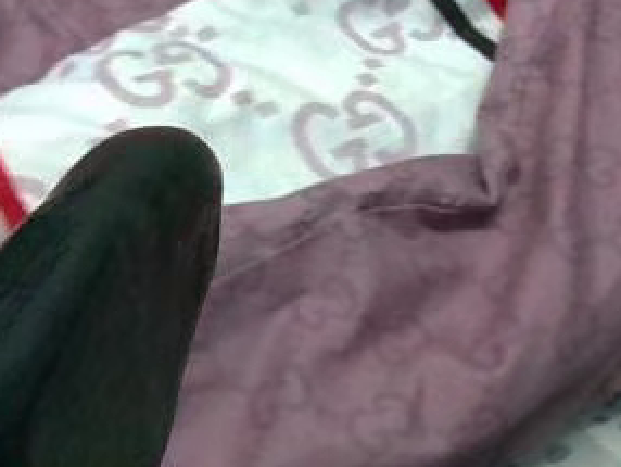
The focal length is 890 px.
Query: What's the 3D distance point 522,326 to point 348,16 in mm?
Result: 141
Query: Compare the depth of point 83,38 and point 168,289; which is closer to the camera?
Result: point 168,289
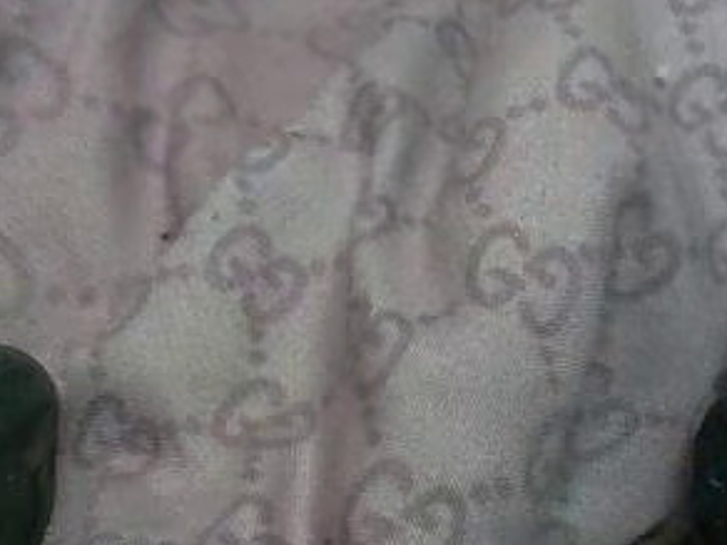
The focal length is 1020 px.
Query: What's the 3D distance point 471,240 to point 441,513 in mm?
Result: 25
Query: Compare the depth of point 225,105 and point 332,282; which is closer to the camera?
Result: point 332,282
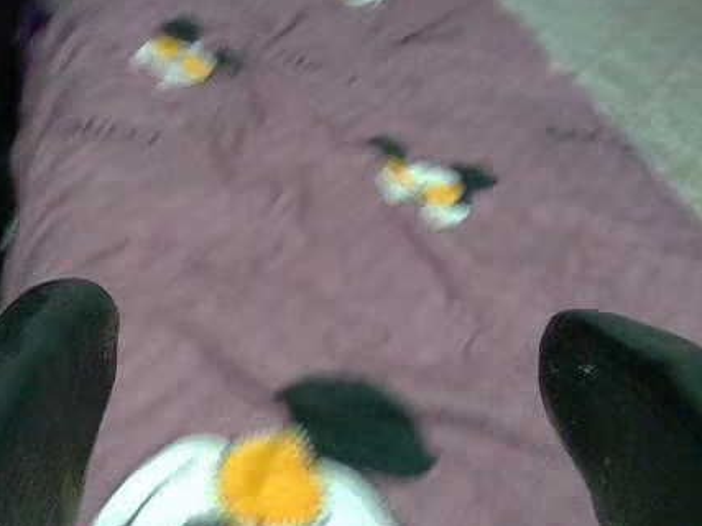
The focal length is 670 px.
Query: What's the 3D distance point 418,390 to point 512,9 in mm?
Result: 832
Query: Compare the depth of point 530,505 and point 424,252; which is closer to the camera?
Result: point 530,505
